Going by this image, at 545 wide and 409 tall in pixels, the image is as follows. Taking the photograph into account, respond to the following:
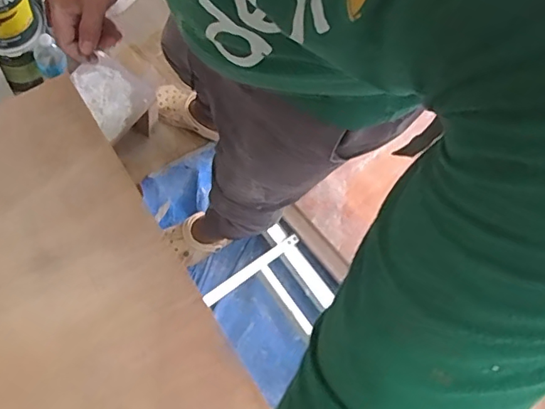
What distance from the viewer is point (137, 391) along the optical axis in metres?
0.58

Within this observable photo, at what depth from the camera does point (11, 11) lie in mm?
1054

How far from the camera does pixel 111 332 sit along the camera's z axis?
58.5 centimetres

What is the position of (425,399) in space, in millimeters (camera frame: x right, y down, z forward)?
(66, 88, 250)

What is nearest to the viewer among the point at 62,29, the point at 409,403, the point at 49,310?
the point at 409,403

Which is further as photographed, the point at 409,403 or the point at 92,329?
the point at 92,329

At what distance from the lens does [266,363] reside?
1.31 meters

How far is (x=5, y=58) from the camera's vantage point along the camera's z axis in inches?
46.76

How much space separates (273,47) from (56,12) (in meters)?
0.27

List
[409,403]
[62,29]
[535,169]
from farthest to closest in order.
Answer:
1. [62,29]
2. [409,403]
3. [535,169]

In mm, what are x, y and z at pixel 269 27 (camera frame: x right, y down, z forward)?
(-4, -128, 364)

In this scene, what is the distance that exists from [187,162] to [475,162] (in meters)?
1.29

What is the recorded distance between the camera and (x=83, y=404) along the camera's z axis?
21.80 inches

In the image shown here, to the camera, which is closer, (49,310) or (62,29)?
(62,29)

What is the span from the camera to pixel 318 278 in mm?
1379

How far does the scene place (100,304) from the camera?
590mm

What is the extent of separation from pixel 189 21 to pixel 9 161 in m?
0.36

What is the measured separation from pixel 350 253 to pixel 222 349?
0.84 meters

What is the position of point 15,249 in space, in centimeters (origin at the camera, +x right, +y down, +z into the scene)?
(-32.8, 5.8, 57.9)

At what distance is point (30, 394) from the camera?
537 millimetres

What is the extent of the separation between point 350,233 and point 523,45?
128.7cm

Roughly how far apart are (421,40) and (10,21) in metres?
1.18
